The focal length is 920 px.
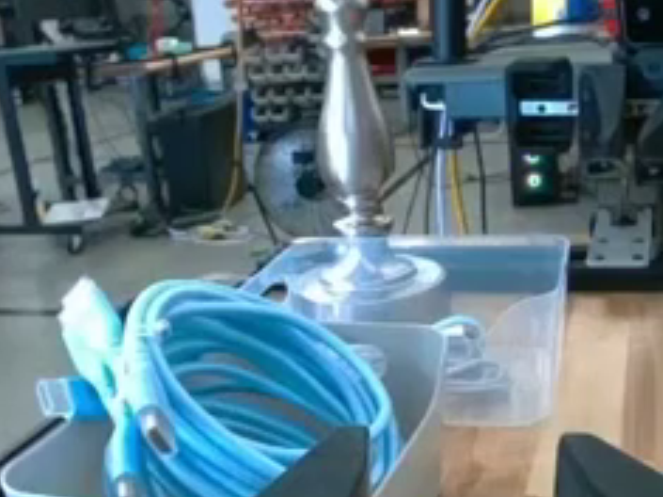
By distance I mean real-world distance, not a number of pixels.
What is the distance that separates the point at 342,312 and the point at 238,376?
0.18m

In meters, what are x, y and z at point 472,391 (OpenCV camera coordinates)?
(0.070, 0.071, 0.445)

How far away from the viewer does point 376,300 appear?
1.767 ft

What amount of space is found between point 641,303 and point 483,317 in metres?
0.09

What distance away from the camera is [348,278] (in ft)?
1.88

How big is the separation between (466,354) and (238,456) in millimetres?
188

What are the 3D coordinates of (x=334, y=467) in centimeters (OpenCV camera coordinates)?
(0.0, 2.3, 9.4)

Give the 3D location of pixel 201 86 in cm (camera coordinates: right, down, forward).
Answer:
(-50.4, -63.2, 367.4)

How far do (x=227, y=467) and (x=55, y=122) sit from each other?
340.1 centimetres

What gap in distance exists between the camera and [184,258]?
123.93 inches

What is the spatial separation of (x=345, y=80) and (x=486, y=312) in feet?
0.60

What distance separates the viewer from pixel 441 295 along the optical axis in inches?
21.49

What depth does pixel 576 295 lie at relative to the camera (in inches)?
21.14

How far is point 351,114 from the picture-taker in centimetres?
60.8

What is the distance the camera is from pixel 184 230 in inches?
133.93

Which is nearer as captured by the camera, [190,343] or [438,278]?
[190,343]

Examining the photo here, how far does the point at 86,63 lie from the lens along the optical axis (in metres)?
3.57

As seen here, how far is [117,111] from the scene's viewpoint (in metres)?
3.90

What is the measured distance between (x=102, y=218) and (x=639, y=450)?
3287 millimetres
